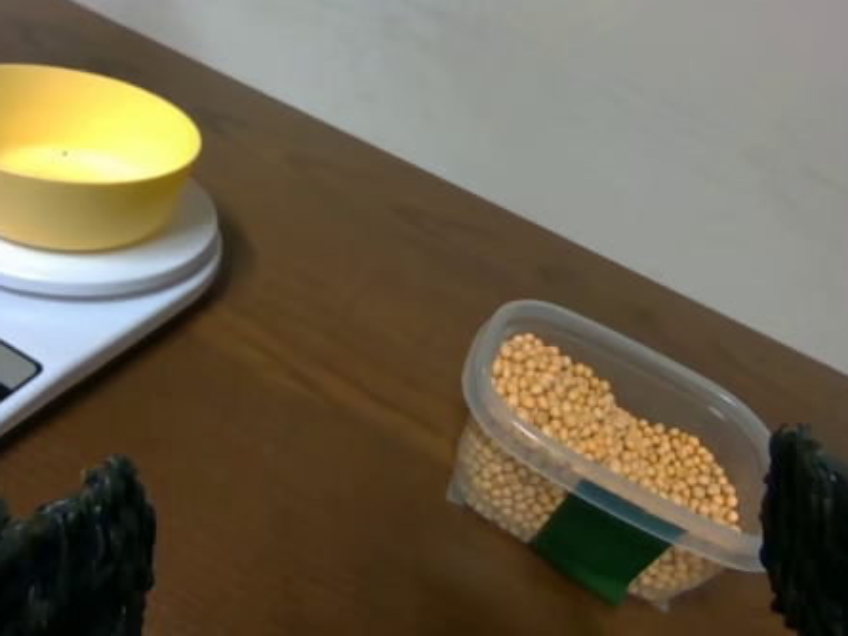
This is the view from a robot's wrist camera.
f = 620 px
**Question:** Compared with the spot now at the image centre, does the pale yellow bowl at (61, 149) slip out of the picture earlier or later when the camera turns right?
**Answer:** earlier

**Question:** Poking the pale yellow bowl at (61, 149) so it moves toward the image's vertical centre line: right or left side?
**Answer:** left

